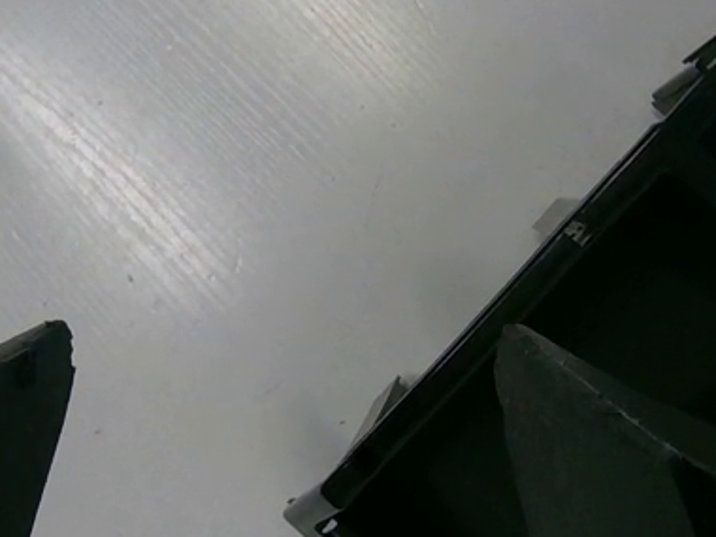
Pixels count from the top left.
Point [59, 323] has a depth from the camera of one hundred thirty-seven millimetres.
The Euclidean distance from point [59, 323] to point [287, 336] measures one hundred sixty-six millimetres.
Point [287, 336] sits two hundred ninety-nine millimetres from the camera.
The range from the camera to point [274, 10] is two hundred ninety-three millimetres.
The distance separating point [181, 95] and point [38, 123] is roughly sixty-seven millimetres.
